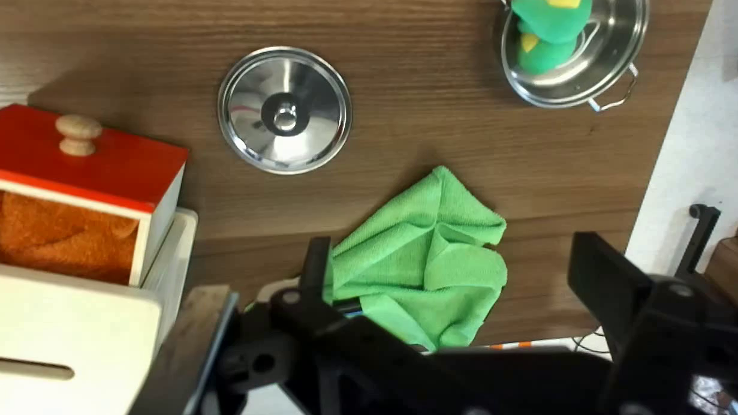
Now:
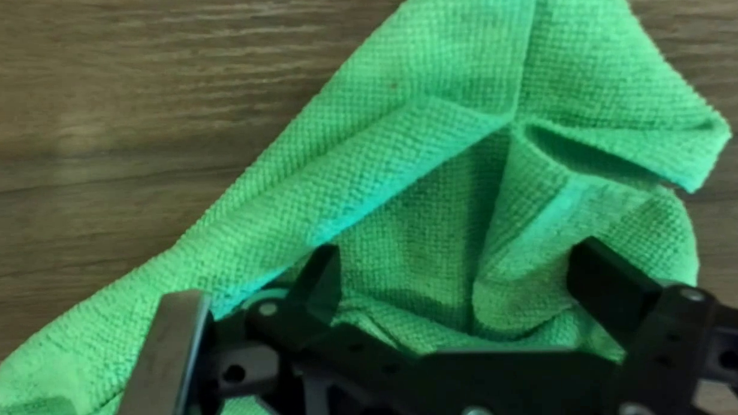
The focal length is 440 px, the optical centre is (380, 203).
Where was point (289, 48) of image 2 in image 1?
[369, 207]
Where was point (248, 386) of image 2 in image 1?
on the gripper
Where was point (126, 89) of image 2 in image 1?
[312, 221]
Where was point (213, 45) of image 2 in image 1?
[343, 207]
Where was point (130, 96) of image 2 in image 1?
[314, 223]
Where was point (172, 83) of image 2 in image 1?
[328, 218]
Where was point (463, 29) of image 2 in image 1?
[427, 204]
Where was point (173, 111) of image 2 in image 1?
[327, 226]
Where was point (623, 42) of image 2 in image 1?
[476, 209]
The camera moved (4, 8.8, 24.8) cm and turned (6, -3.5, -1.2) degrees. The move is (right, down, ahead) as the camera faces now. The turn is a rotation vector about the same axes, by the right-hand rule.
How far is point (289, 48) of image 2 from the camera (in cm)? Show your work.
Match in image 1: (369, 207)
Lens distortion: small
With the camera's turn undone = (369, 207) rotated by (-6, 3.5, 1.2) degrees = (395, 253)
Parallax in y = 253 - 48 = 205 px
Pixels from centre = 253 - 203 = 50 px
Depth = (focal length * move down - pixels from centre * move ahead) / parallax = (440 * 8.8 - 50 * 24.8) / 205 = (3872 - 1240) / 205 = 2632 / 205 = 12.8 cm
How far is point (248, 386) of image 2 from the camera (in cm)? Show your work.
Match in image 1: it moves with the camera, so can't triangulate
Depth ~ 10.2 cm
